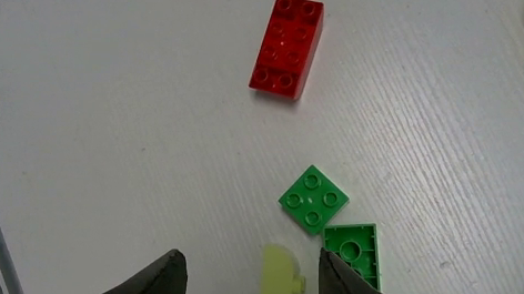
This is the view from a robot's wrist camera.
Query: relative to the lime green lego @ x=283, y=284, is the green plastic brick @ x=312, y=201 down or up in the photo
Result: up
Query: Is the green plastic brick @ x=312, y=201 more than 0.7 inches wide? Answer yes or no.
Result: yes
